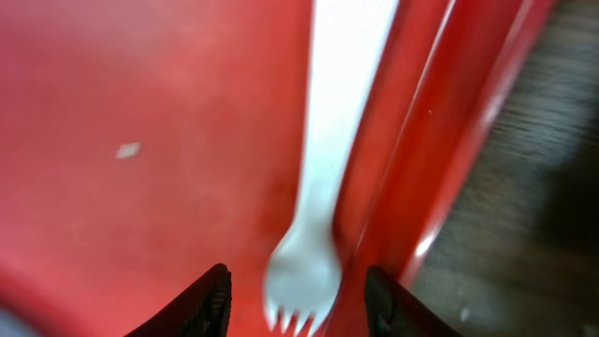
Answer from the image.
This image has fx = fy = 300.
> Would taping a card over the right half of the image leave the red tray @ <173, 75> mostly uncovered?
yes
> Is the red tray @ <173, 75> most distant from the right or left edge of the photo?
right
